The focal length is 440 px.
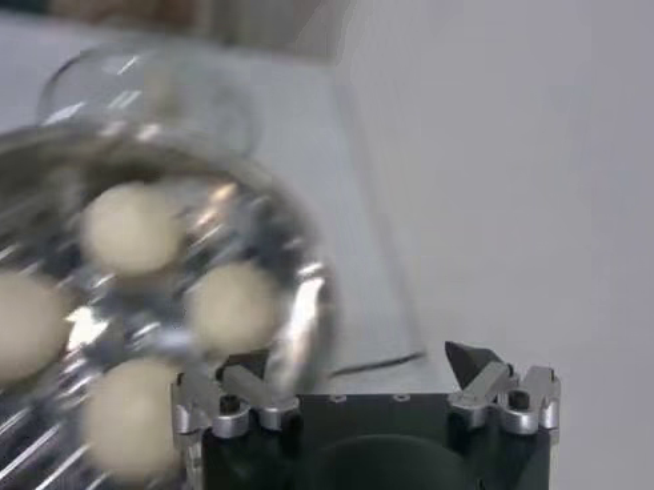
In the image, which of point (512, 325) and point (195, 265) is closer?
point (195, 265)

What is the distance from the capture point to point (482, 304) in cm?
47.3

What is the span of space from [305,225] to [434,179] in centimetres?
24.8

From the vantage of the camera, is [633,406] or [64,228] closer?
[633,406]

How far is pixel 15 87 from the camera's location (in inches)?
24.12

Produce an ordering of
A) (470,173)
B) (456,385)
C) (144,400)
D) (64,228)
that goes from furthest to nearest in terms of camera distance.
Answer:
(456,385)
(470,173)
(64,228)
(144,400)

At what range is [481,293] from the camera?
0.474 meters

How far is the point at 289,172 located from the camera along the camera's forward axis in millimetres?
674

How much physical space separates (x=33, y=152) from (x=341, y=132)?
502mm

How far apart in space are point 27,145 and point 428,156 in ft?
1.377

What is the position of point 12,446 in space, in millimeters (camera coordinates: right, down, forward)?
(-203, 130, 283)

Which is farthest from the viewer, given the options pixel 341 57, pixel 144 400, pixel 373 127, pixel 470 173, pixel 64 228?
pixel 341 57

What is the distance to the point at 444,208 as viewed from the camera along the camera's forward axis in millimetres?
530

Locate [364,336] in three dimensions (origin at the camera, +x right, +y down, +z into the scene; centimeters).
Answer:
(4.9, 11.8, 56.7)

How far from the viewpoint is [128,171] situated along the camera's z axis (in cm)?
39.3

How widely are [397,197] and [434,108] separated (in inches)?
5.43

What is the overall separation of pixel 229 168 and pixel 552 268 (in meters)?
0.298

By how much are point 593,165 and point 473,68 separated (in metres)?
0.188

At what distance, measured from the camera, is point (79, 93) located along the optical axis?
0.630 metres

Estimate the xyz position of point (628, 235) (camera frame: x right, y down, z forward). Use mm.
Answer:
(228, -8, 323)

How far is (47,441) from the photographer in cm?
29.1

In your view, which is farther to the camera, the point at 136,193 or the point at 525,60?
the point at 525,60

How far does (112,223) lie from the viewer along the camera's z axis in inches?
13.30
